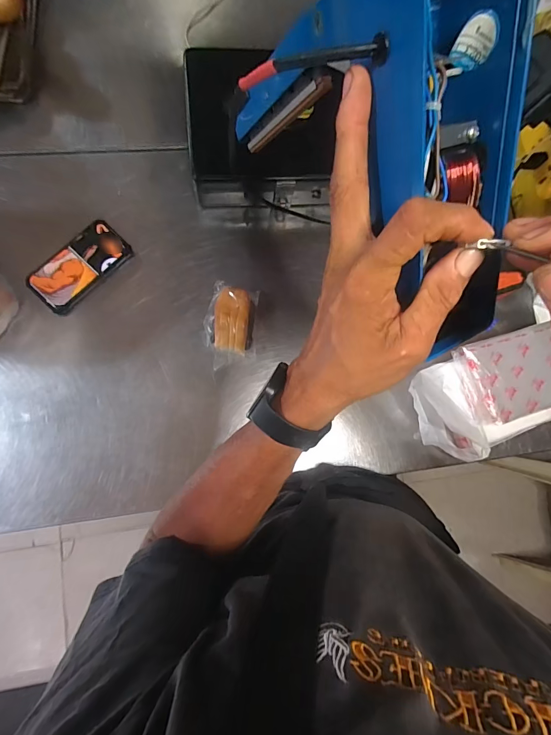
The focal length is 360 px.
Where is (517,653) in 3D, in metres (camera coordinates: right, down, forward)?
(0.139, 0.164, 0.207)

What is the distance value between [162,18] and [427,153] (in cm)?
82.5

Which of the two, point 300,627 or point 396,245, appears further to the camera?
point 300,627

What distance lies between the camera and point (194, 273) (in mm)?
649

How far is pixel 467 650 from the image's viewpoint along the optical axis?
209mm

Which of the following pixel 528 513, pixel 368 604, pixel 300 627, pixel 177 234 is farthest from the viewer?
pixel 528 513

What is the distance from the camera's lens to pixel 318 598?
0.23 m

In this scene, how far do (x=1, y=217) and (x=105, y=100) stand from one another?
0.29 meters

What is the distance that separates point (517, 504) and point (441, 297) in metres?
1.51

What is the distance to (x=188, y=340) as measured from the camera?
608 mm

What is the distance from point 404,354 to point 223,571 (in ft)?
0.82

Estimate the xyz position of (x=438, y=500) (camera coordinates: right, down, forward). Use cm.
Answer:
(63.7, 52.3, 141.0)

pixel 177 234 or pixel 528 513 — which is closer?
pixel 177 234

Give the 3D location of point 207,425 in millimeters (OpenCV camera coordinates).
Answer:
(-110, 94, 586)

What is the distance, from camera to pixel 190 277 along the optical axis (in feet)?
2.12

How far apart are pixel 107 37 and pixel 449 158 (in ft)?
2.51

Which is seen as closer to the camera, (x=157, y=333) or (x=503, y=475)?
(x=157, y=333)

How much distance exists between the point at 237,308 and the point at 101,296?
0.758ft

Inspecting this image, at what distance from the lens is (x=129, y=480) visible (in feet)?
1.84

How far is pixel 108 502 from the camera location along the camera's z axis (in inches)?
21.77

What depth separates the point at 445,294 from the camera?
0.19 m

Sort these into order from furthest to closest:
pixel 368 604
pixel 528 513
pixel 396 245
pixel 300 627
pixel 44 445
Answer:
pixel 528 513, pixel 44 445, pixel 368 604, pixel 300 627, pixel 396 245

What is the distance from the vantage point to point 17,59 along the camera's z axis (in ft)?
2.05
